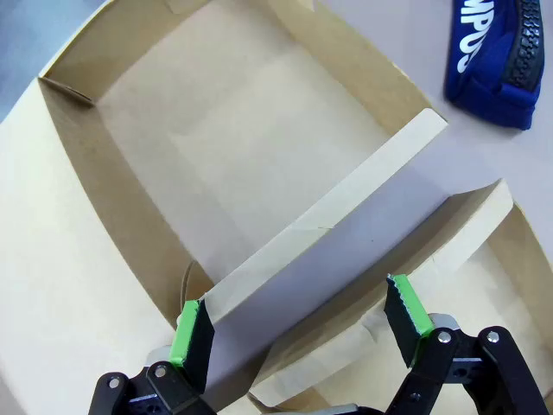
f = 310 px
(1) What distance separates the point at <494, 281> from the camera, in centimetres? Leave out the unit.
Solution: 21.6
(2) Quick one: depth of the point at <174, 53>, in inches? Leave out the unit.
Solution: 10.3
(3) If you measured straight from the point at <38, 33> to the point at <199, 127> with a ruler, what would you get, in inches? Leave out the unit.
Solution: 13.3
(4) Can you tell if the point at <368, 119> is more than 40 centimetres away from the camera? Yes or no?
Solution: no
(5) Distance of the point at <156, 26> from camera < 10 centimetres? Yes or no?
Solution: no
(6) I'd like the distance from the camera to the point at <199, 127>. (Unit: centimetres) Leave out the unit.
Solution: 25.4
